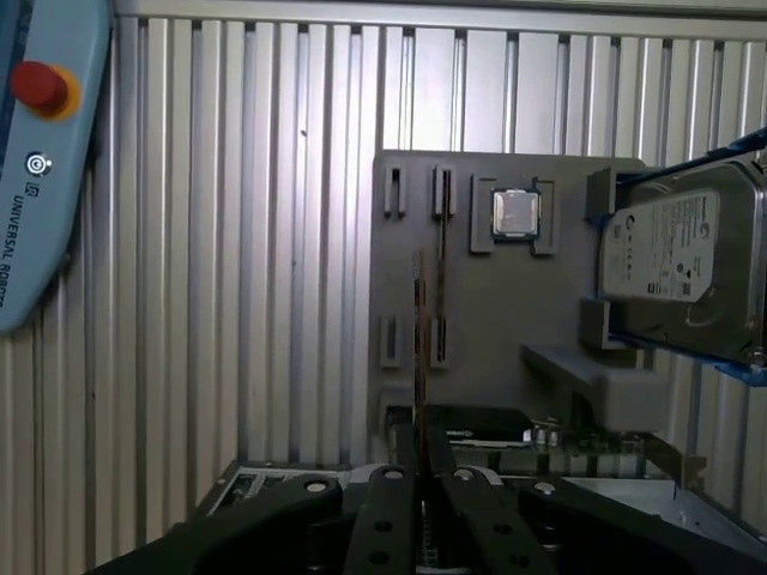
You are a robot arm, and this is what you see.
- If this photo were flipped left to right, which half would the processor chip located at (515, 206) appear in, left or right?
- Left
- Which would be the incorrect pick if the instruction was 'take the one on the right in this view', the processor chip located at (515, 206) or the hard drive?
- The processor chip
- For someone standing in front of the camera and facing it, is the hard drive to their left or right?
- Left
